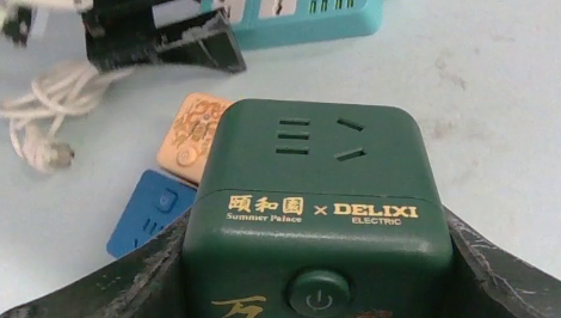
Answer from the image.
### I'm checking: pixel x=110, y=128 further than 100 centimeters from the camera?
no

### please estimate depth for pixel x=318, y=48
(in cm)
42.1 centimeters

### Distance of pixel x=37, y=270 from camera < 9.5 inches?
no

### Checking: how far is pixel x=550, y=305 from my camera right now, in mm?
71 millimeters

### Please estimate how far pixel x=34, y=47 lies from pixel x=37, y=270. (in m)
0.264 meters

